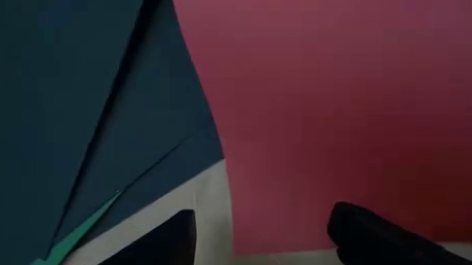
The sideways and vertical offset from the gripper's axis to the red sheet located at (382, 80) is 3.9 cm right and 4.3 cm up.
Counting only the direction the gripper points, the red sheet located at (382, 80) is ahead of the jaw tips by 1.8 cm.
